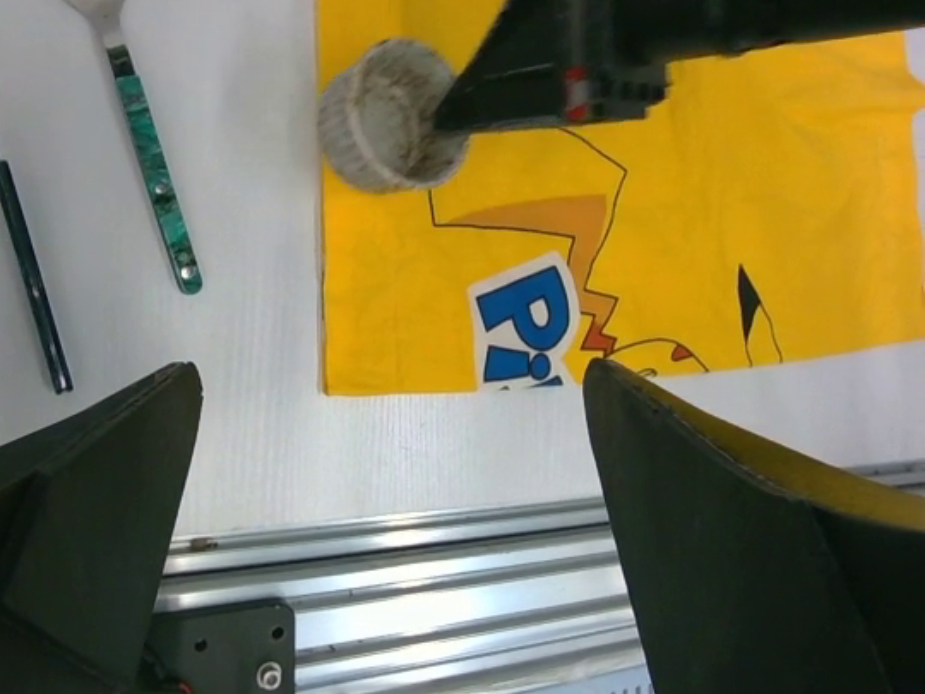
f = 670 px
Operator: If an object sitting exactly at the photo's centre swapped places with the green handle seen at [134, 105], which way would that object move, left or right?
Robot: left
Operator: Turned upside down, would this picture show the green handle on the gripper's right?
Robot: yes
